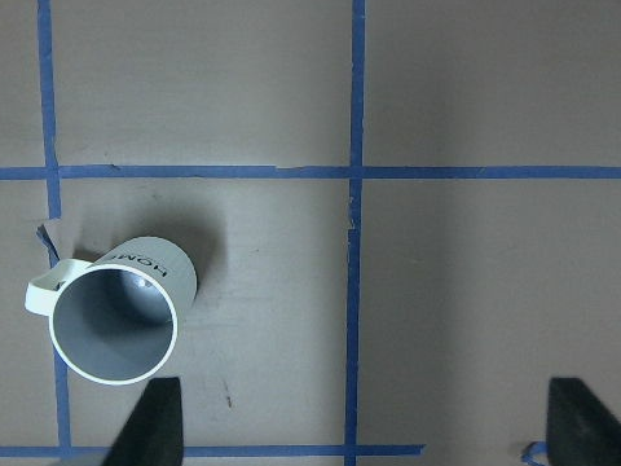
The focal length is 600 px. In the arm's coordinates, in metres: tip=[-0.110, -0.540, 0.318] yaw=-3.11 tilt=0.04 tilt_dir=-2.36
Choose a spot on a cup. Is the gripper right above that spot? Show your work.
Cup: at (113, 310)
Where the gripper would land: (320, 214)
Offset right in the picture ≈ -0.167 m
Offset up in the picture ≈ -0.073 m
Picture right, in the arm's axes = (cos(yaw), sin(yaw)) = (cos(-3.11), sin(-3.11)) = (-1.000, -0.032)
Picture up, in the arm's axes = (-sin(yaw), cos(yaw)) = (0.032, -1.000)
Move = offset right * picture right + offset up * picture up = -0.167 * (-1.000, -0.032) + (-0.073) * (0.032, -1.000) = (0.165, 0.078) m
New position = tip + move = (-0.110, -0.540) + (0.165, 0.078) = (0.055, -0.462) m
Distance to move = sqrt(0.165^2 + 0.078^2) = 0.183 m
Lined up (within 0.02 m)? 0.183 >= 0.02, so no
